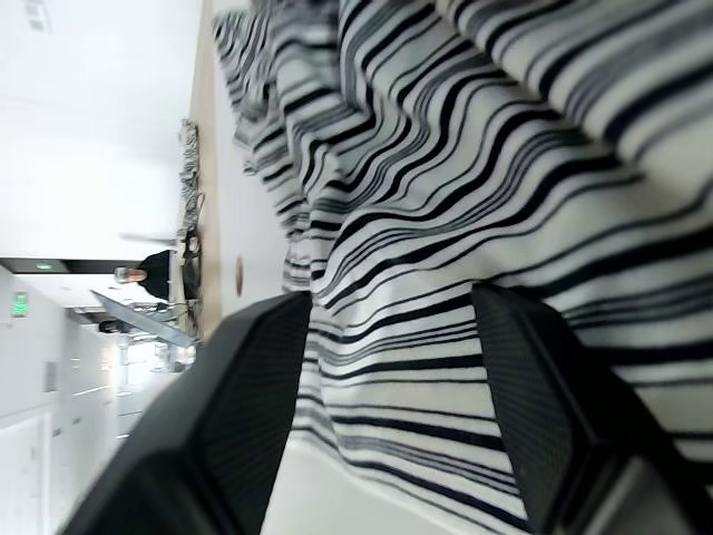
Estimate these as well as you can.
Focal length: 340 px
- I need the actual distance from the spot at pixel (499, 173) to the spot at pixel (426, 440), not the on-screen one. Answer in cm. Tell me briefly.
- Estimated: 8.5cm.
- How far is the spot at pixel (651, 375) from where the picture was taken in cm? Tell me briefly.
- Close to 6.5cm.
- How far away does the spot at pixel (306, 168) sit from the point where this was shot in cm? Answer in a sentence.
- The camera is 15.9cm from the spot at pixel (306, 168).
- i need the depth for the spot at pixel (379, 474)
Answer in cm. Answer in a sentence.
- The depth is 12.6cm.
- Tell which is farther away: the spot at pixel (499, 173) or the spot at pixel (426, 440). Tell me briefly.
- Farther: the spot at pixel (426, 440)
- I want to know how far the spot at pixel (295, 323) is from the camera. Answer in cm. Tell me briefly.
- Close to 8.6cm.
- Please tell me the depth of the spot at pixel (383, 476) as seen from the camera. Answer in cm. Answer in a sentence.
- The spot at pixel (383, 476) sits about 12.4cm away.
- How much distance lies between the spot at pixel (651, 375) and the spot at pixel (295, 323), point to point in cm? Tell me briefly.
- Roughly 7.6cm in a straight line.
